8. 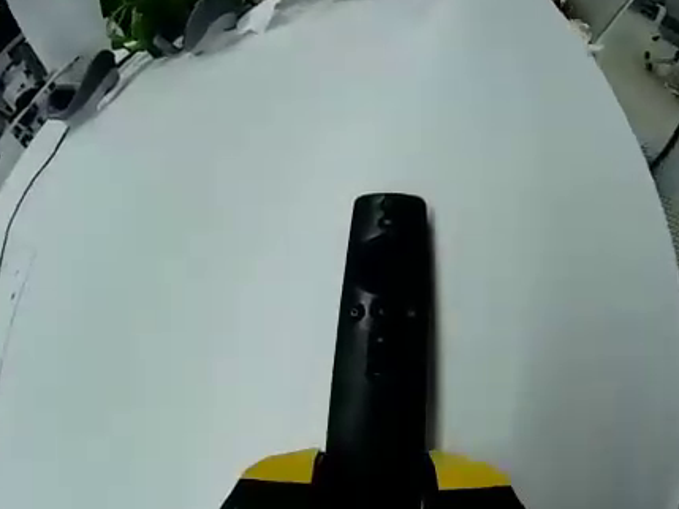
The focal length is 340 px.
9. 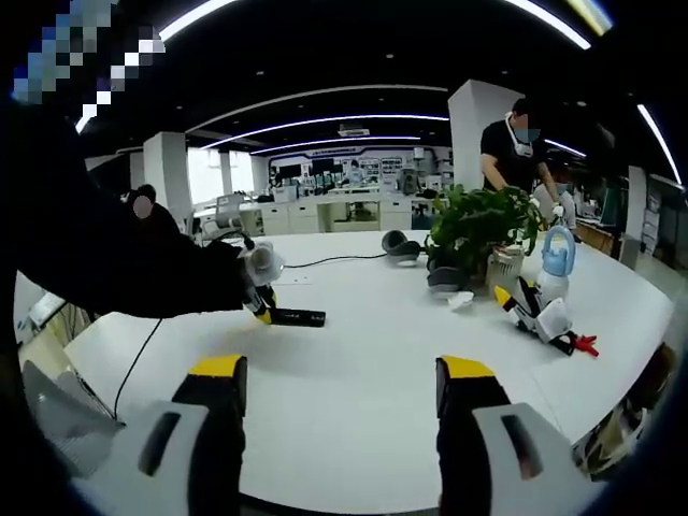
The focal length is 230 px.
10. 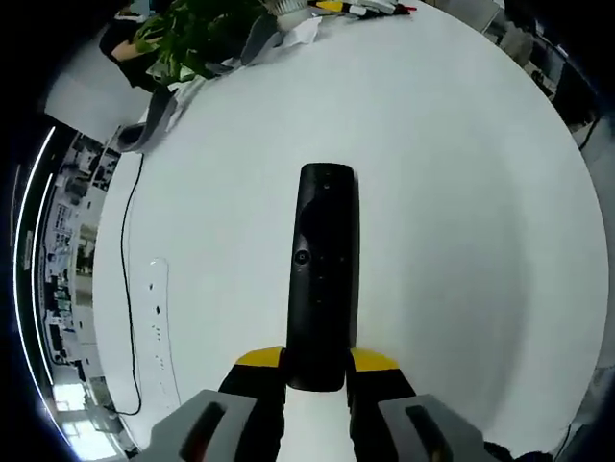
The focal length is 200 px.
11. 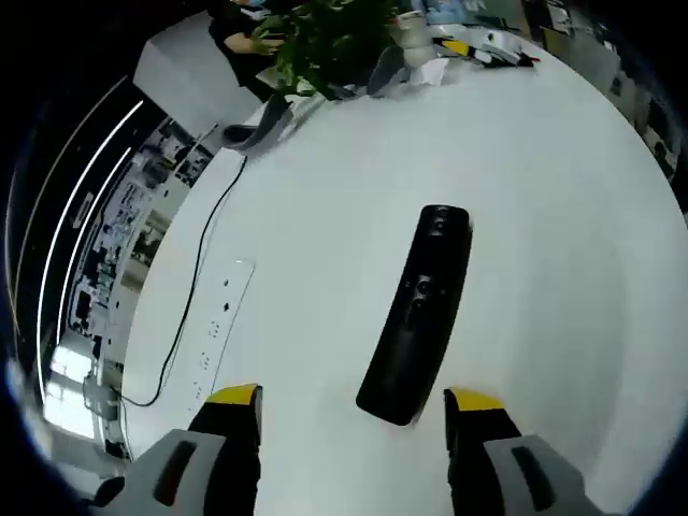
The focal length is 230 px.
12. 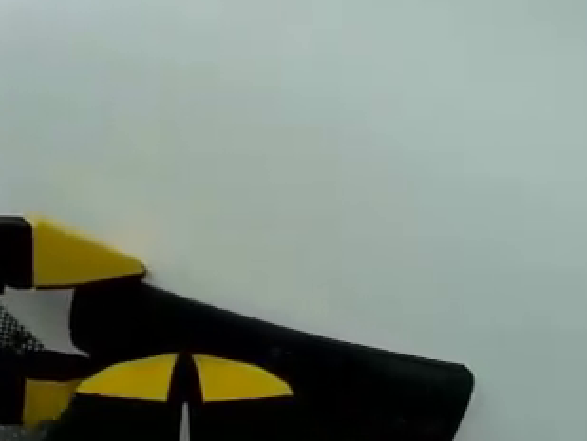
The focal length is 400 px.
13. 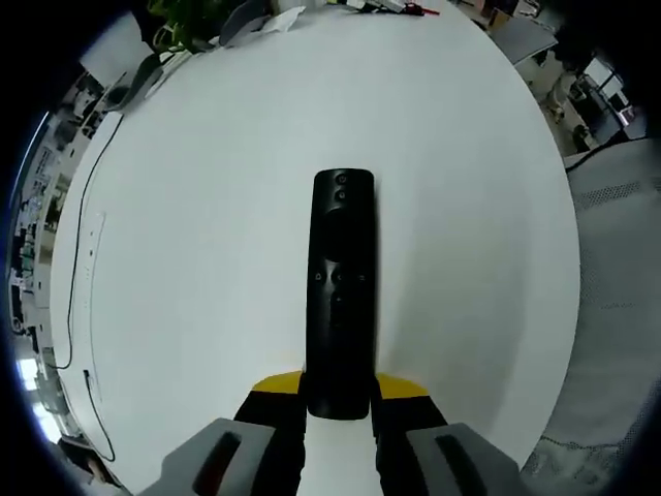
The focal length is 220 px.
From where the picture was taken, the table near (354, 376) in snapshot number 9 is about 34cm away.
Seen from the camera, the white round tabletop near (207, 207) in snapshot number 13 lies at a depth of 14cm.
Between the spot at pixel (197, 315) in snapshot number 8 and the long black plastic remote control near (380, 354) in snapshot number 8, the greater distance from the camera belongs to the spot at pixel (197, 315) in snapshot number 8.
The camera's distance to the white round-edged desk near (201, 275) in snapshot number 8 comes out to 19cm.
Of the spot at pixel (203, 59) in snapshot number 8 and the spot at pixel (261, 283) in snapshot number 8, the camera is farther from the spot at pixel (203, 59) in snapshot number 8.
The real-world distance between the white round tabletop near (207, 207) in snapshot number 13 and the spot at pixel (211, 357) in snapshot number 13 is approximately 11cm.
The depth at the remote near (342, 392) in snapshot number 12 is 12cm.
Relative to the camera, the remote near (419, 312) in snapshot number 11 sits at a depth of 13cm.
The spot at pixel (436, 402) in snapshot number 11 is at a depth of 12cm.
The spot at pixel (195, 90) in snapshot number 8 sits 32cm from the camera.
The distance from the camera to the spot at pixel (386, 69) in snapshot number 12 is 13cm.
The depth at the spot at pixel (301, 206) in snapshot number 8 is 19cm.
